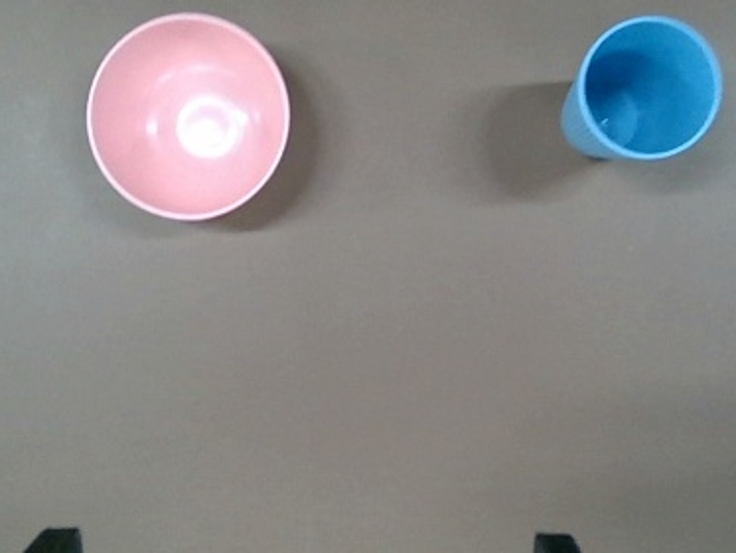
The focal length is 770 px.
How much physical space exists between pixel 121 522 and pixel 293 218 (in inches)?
10.20

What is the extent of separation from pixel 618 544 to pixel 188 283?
1.204ft

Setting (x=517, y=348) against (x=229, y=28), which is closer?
(x=229, y=28)

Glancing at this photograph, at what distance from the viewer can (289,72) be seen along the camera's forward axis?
0.553 meters

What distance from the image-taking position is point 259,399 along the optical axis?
560 millimetres

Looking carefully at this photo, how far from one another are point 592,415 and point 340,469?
0.188 meters

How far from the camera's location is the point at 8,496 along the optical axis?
56.7 centimetres

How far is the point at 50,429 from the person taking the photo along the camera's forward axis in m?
0.565

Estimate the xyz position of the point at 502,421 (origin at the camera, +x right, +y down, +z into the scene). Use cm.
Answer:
(9.7, 10.5, 55.6)

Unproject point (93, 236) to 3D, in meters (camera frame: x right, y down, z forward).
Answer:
(-0.202, -0.030, 0.561)

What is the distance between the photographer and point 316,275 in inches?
21.93

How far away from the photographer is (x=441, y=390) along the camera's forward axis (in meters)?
0.556

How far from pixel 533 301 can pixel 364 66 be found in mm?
210

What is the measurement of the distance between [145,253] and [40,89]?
14.4cm

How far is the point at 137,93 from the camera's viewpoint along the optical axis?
528 millimetres

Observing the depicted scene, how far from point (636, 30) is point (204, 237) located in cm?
32.2

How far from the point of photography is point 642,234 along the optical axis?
1.802ft

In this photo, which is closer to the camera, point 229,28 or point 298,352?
point 229,28

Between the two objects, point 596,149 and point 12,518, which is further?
point 12,518

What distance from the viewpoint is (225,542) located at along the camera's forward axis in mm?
564

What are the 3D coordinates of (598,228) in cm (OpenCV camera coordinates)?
(16.6, -3.5, 55.0)
